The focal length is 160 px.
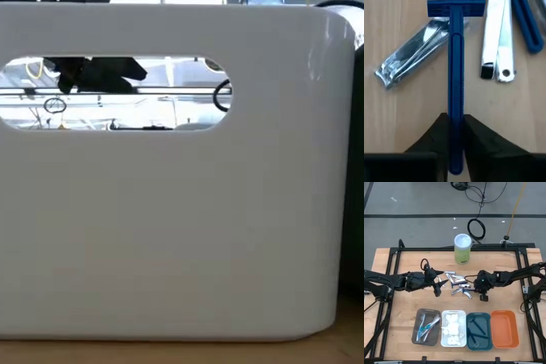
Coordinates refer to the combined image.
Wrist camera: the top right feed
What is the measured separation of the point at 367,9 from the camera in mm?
127

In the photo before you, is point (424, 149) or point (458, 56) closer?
point (424, 149)

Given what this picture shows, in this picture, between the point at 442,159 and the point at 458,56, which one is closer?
the point at 442,159

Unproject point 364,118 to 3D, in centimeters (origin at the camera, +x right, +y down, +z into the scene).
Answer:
(-6.3, 1.9, 10.7)

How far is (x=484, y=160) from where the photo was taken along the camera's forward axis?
0.07 meters

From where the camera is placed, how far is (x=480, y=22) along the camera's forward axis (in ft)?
0.42

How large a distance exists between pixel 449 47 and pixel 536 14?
78 mm

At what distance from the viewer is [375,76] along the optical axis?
115 millimetres

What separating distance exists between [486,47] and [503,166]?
8.7cm

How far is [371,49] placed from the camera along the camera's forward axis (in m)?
0.12

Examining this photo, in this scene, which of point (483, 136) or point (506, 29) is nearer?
point (483, 136)

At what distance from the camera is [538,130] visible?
11.2 centimetres

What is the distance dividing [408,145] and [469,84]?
59 mm

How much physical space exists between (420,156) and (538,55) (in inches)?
4.73

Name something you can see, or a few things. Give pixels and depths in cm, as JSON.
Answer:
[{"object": "dark blue plastic razor", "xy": [455, 71], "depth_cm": 10.0}]

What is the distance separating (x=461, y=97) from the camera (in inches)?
3.90

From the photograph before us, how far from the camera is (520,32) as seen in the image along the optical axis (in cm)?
12.8

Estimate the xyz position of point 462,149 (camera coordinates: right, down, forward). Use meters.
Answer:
(0.004, 0.034, 0.096)
